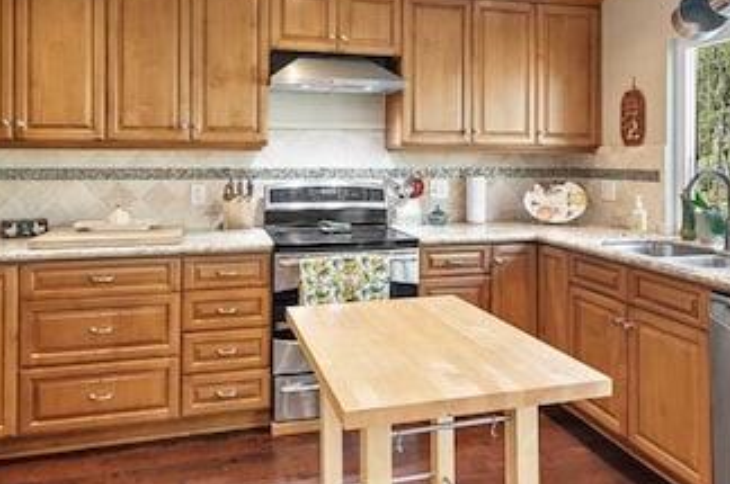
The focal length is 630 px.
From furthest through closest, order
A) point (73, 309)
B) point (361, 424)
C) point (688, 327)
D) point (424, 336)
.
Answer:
1. point (73, 309)
2. point (688, 327)
3. point (424, 336)
4. point (361, 424)

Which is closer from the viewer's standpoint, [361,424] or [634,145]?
[361,424]

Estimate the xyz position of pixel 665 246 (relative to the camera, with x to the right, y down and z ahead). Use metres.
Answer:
(1.48, 0.01, 3.12)

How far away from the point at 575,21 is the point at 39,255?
328cm

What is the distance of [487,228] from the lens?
12.4ft

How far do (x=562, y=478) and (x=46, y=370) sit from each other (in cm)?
229

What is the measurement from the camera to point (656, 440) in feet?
8.87

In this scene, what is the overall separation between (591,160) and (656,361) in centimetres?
176

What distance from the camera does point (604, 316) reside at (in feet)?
9.79

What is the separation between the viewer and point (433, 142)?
12.1 ft

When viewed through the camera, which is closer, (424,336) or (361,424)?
(361,424)

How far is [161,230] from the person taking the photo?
129 inches

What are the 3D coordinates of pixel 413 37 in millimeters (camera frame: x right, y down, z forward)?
(285, -1209, 3557)

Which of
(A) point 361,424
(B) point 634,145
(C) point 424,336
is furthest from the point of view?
(B) point 634,145

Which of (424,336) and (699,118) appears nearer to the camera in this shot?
(424,336)

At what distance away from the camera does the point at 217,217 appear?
3683 millimetres

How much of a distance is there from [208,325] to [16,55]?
163 cm

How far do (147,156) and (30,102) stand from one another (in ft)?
2.20

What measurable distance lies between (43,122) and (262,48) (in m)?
1.16

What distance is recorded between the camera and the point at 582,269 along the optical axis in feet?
10.4

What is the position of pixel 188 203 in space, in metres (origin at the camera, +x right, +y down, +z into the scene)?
(-1.02, -0.24, 3.63)

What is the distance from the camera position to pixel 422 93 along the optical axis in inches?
143

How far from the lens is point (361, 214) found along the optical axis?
3.84m
